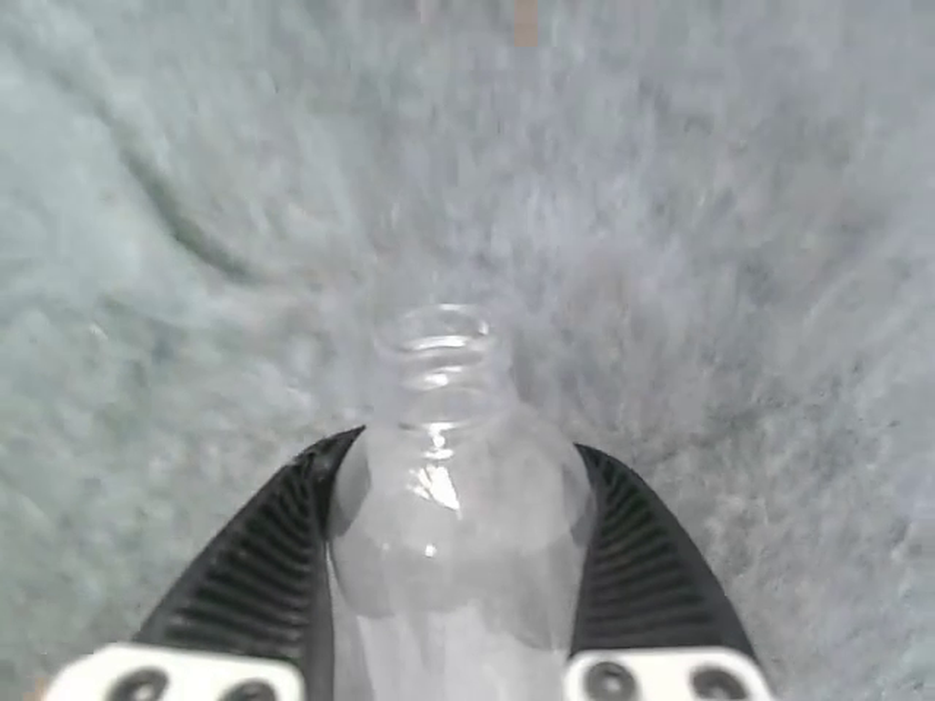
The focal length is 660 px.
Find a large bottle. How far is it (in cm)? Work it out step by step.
Position in the image: (433, 561)
Opposite edges: (332, 503), (592, 503)
Apparent span = 592 − 332 = 260 px
True span ≈ 4.6 cm
Depth = focal length × true span / apparent span = 660 × 4.6 / 260 = 11.7 cm
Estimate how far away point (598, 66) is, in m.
0.160
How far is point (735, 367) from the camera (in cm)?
18.1
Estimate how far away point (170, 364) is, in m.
0.160
